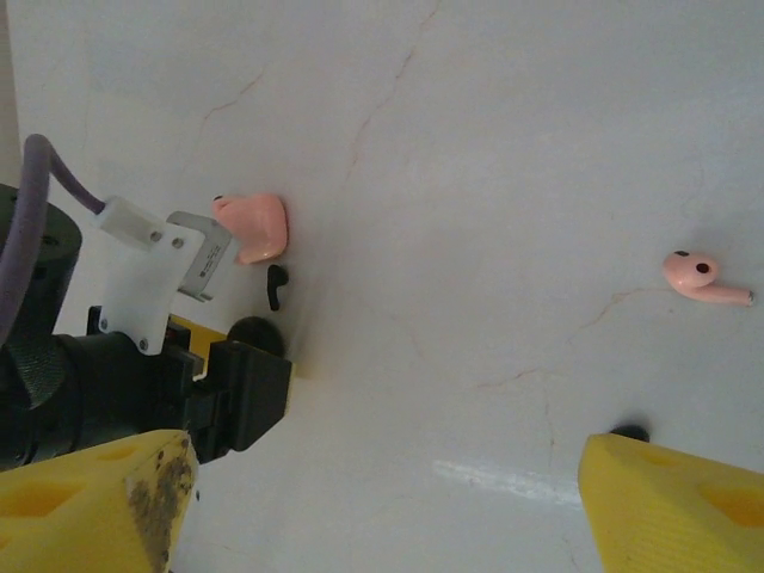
Prompt: Should the case at (253, 225) be moved right in order to line up with the stationary gripper?
Response: yes

Prompt: From the viewpoint of the camera, is the pale pink earbud at (704, 275) to the right or left of the dark earbud at (275, 277)?
Response: right

Prompt: The case at (253, 225) stays put while the pale pink earbud at (704, 275) is moved to it. Is that move closer to the camera or farther from the camera?
Response: farther

Prompt: Relative to where the pale pink earbud at (704, 275) is, is the dark earbud at (275, 277) closer to the lens or farther from it?
Response: farther

